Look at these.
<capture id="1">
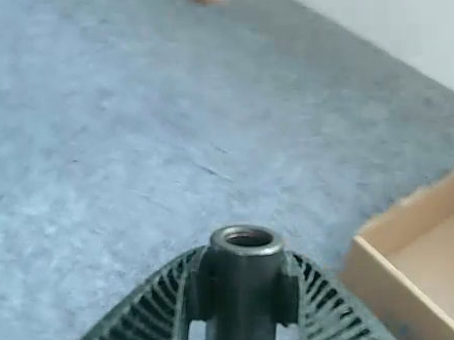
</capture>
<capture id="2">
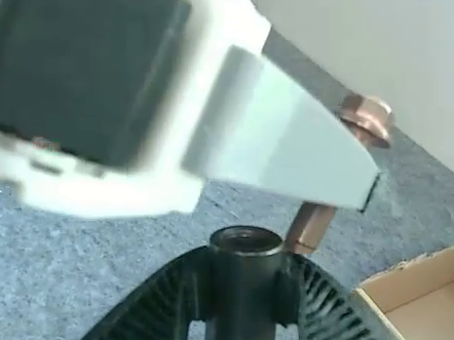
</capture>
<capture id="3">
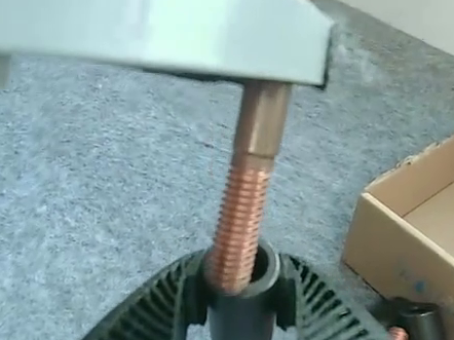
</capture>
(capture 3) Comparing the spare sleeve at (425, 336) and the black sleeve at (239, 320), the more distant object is the spare sleeve.
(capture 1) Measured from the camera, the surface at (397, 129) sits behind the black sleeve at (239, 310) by 30 cm.
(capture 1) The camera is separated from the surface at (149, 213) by 31 cm.
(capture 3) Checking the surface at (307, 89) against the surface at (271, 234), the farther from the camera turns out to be the surface at (307, 89).
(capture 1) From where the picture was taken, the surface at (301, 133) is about 40 cm away.
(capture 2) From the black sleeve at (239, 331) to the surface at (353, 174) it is 5 cm.
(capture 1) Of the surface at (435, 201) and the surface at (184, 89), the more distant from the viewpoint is the surface at (184, 89).
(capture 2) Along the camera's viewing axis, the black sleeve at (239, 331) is 12 cm out.
